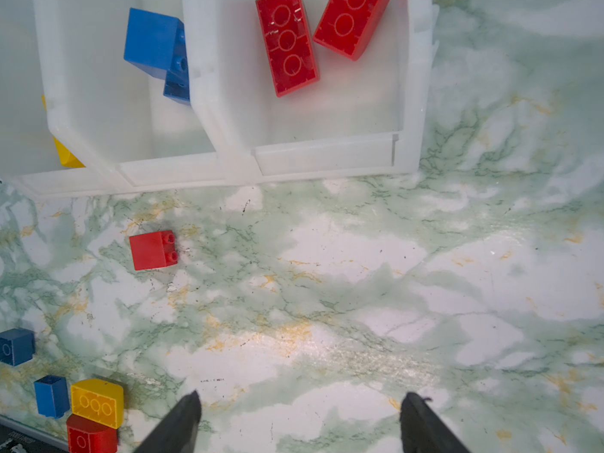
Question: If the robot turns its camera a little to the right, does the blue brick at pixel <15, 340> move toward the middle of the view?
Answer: No

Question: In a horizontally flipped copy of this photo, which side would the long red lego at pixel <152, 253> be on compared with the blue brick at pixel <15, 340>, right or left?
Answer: Left

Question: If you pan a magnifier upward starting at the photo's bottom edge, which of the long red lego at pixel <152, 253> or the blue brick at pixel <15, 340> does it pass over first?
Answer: The blue brick

